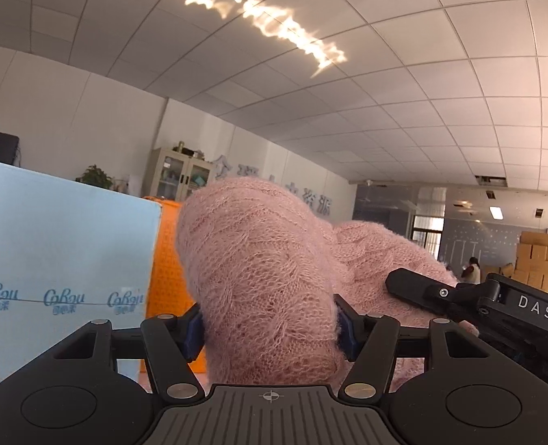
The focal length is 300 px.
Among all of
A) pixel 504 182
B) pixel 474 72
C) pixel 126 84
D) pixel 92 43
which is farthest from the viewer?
pixel 504 182

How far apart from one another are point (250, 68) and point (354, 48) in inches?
45.04

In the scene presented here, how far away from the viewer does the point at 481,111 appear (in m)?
2.412

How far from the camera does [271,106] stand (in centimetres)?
369.1

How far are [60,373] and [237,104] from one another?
4106mm

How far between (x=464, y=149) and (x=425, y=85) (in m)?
1.531

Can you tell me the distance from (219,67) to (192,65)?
316 mm

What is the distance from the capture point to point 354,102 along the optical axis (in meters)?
3.123

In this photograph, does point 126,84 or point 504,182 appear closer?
point 126,84

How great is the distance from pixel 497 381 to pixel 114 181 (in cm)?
407.4

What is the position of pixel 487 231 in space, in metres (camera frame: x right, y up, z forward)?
(4.667, -0.173, 5.440)

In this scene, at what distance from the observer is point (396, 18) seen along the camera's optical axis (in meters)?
1.671

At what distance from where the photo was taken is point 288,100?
342.9cm

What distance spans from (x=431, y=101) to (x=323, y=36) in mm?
1328

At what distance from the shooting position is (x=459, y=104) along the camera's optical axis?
246.9 cm

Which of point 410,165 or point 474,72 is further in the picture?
point 410,165

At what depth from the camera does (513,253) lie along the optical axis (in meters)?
4.966

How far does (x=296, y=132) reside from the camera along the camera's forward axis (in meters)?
4.420

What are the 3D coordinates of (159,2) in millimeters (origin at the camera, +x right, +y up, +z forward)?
(-924, 1796, 1855)

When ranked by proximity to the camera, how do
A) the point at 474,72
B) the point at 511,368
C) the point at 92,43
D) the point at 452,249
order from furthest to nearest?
the point at 452,249 > the point at 92,43 > the point at 474,72 > the point at 511,368

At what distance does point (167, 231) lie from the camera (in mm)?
447

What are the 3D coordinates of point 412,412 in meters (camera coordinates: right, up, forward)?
(0.030, -0.040, 0.051)

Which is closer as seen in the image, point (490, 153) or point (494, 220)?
point (490, 153)
